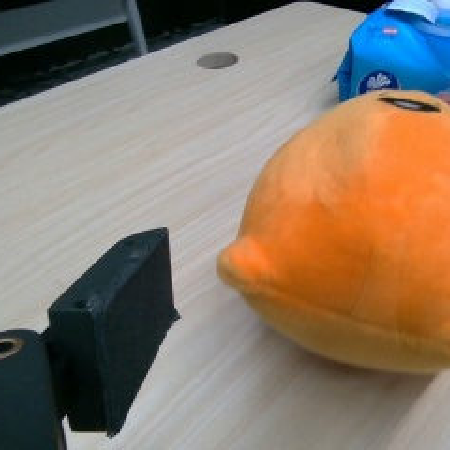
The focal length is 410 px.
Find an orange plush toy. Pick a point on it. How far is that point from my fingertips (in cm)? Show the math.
Where the fingertips would meet: at (315, 252), depth ≈ 11.4 cm
Orange plush toy: at (381, 182), depth ≈ 14.9 cm
Ahead = object depth - fingertip depth = 14.9 - 11.4 = 3.5 cm
Right of the fingertips ≈ 2.7 cm
Down from the fingertips ≈ -2.3 cm
Straight-line distance = sqrt(ahead^2 + right^2 + down^2) = sqrt(3.5^2 + 2.7^2 + (-2.3)^2) = 5.0 cm
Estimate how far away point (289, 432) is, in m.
0.18
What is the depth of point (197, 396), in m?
0.20
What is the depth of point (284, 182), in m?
0.17
